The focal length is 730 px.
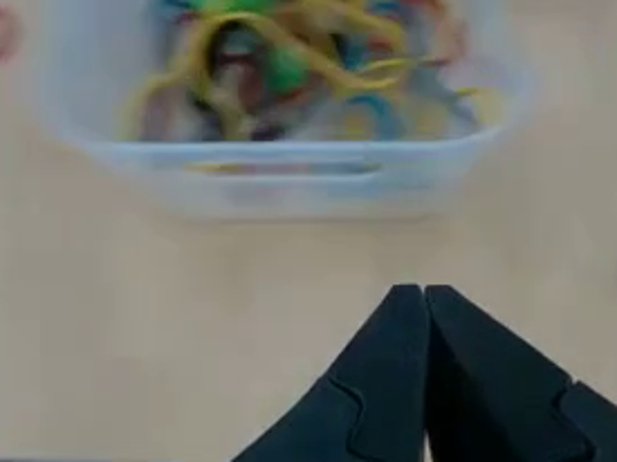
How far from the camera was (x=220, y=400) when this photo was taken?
25.2cm

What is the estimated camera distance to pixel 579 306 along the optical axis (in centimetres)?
25.2

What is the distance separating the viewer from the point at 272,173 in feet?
0.75

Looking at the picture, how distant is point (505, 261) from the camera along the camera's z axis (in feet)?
0.85

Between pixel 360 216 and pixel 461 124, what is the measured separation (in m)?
0.05

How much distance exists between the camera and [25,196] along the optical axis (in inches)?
11.11

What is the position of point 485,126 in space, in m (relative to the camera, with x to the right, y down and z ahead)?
(0.068, -0.040, 0.275)

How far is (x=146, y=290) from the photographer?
0.874 ft

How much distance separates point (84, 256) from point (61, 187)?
31 mm

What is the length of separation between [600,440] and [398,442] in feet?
0.06

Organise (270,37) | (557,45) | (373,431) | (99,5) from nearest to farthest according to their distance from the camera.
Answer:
(373,431), (270,37), (557,45), (99,5)

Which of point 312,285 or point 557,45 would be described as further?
point 557,45

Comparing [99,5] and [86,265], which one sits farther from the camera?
[99,5]

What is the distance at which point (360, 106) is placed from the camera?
27.6 centimetres

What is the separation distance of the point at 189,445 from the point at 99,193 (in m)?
0.10

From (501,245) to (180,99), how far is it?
0.446 ft

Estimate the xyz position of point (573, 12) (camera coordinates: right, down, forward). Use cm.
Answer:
(10.9, -9.0, 28.9)

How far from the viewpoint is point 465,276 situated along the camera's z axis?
0.850ft

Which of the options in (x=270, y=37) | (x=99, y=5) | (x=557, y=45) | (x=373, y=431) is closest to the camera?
(x=373, y=431)

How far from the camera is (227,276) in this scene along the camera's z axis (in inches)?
10.47

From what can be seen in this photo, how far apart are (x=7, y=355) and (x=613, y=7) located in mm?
270

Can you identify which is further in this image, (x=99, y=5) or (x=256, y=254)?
(x=99, y=5)

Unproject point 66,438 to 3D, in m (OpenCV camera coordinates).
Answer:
(-0.082, 0.070, 0.252)
